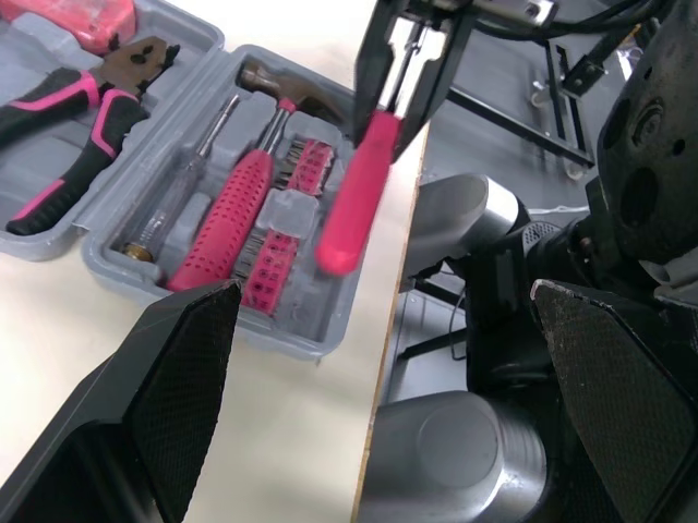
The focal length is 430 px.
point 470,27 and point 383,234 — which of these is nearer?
point 470,27

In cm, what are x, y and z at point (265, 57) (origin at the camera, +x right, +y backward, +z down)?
(-5.8, -29.0, -13.7)

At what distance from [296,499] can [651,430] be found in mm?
145

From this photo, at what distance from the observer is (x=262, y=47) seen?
292mm

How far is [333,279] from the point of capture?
22.8cm

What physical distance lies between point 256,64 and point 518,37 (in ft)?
0.56

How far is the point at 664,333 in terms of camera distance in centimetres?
6.8

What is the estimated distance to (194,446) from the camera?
7.4 cm

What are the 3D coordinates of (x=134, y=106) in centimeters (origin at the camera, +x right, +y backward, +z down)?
(-11.6, -23.0, -8.3)

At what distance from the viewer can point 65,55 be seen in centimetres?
23.6

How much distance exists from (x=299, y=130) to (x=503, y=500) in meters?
0.26

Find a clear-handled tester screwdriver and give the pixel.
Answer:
(180, 186)

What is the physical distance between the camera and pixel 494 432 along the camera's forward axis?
26.9 centimetres

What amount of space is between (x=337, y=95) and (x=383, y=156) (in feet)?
0.36

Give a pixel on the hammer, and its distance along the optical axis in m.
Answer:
(236, 213), 0.219 m

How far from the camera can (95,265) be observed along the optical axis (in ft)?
0.57

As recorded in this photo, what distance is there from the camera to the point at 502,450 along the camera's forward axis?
0.26 metres

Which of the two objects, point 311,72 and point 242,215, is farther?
point 311,72

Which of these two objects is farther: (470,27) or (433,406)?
(433,406)
